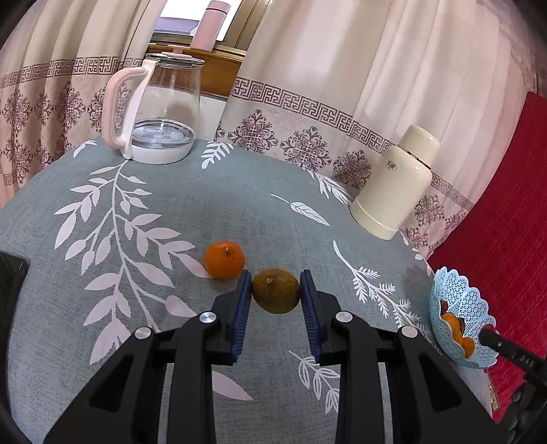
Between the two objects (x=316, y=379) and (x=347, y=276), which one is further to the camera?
(x=347, y=276)

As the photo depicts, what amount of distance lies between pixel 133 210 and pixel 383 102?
0.662 m

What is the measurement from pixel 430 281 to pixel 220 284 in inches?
16.04

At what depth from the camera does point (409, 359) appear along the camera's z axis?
0.166 ft

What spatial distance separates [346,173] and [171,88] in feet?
1.800

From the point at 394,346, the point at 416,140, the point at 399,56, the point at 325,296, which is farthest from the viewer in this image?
the point at 399,56

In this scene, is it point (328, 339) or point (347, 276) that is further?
point (347, 276)

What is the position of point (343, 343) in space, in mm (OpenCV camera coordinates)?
(25, 44, 68)

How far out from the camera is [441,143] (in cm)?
59.8

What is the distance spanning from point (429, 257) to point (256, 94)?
120.3cm

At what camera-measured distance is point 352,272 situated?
290 mm

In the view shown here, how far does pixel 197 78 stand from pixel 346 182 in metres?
0.531

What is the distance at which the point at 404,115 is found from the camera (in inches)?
20.88

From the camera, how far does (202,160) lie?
384 mm

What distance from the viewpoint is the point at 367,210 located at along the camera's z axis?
1.393 feet

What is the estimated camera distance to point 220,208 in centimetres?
29.1

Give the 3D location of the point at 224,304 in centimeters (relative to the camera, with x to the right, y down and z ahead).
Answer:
(-2.2, 3.7, 9.1)

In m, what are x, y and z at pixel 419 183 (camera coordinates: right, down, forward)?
(0.293, -0.078, 0.361)

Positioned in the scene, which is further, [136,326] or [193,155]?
[193,155]

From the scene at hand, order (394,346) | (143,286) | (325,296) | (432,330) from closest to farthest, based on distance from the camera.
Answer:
(394,346) → (325,296) → (143,286) → (432,330)

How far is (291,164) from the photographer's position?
526 mm

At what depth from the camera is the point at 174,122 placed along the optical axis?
0.342 meters

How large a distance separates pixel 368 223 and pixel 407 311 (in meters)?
0.209
